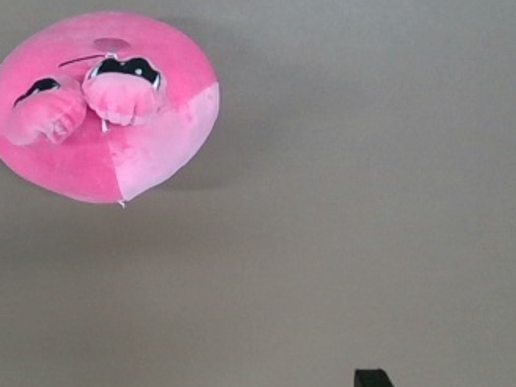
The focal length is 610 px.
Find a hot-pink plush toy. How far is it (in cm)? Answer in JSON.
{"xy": [103, 104], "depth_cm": 39.2}
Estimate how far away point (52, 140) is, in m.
0.398
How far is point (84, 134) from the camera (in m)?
0.413
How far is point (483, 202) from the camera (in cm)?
59.0
